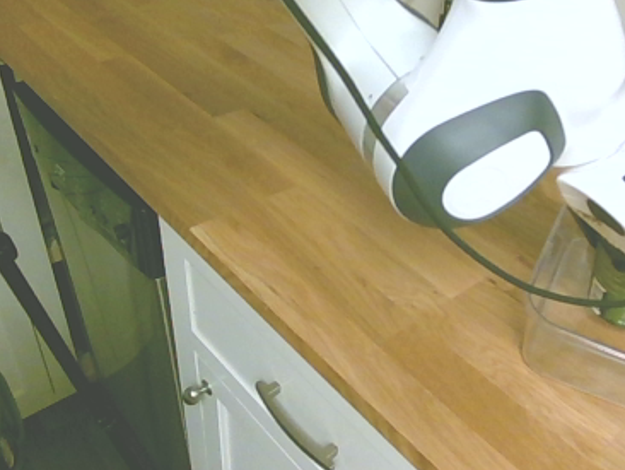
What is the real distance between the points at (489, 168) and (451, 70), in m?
0.059
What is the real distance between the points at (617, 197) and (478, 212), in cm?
9.7
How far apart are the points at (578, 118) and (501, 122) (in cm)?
6.2
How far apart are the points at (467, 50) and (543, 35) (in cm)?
4.1
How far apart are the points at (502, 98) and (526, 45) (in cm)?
3.1
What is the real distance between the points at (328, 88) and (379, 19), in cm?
6.0
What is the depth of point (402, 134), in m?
0.384
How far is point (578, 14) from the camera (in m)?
0.356
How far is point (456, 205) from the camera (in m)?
0.394
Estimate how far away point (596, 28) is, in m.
0.366
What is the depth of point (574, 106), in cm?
39.3
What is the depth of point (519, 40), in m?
0.359
